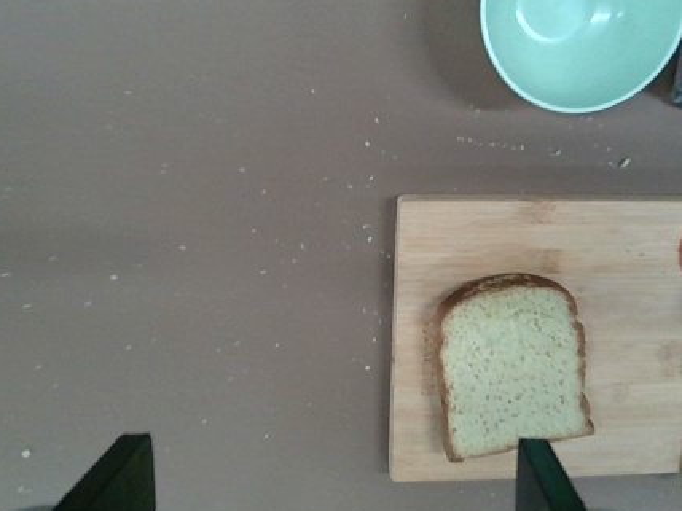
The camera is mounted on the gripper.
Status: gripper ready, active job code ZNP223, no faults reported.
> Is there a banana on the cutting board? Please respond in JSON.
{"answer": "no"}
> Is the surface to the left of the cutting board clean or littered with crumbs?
Littered with crumbs
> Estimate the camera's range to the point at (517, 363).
44.3 centimetres.
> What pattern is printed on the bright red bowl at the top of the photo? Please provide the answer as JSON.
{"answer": "The bowl is not bright red; it is a pale mint green, and no printed pattern is visible on it."}
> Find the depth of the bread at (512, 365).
44.3 centimetres.
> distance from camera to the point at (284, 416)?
49.5 centimetres.
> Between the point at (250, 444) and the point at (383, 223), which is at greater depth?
The point at (250, 444).
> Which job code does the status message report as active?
The active job code is ZNP223.
